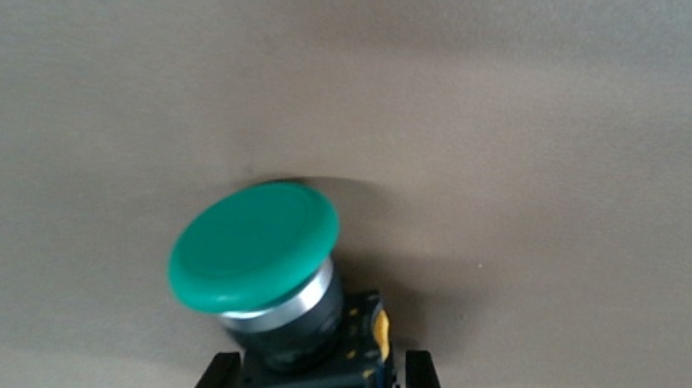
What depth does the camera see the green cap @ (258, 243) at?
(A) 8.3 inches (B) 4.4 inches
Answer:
B
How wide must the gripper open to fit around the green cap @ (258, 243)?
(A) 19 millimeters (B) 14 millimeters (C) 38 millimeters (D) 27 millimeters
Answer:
C
